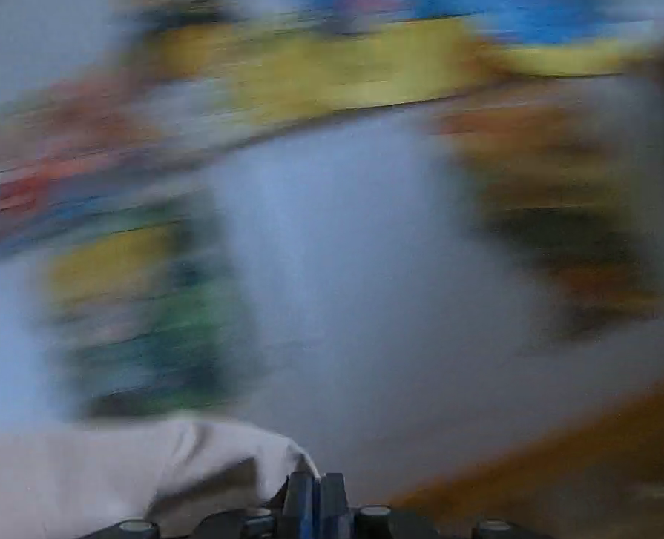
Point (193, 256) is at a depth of 71.6 centimeters.
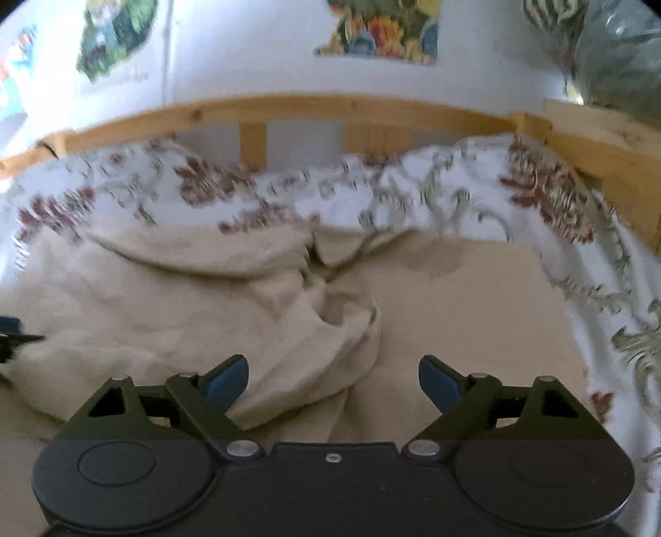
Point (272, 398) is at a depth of 13.0 centimeters.
